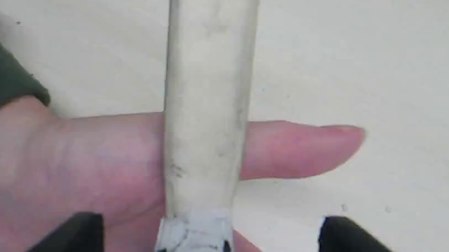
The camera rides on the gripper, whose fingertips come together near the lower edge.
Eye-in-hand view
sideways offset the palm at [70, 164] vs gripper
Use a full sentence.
The lateral offset of the palm at [70, 164] from the gripper fingertips is 4.0 cm to the left.
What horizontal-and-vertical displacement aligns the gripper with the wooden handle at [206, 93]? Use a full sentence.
In its own frame, the gripper should go toward the wooden handle at [206, 93] by 0.2 cm to the left and 3.5 cm up.
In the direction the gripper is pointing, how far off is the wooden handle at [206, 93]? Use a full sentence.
The approach depth from the fingertips to the wooden handle at [206, 93] is about 1.5 cm.
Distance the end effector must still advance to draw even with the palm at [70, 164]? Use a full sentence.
In the pointing direction, the distance still to close between the jaws and the palm at [70, 164] is 2.6 cm.
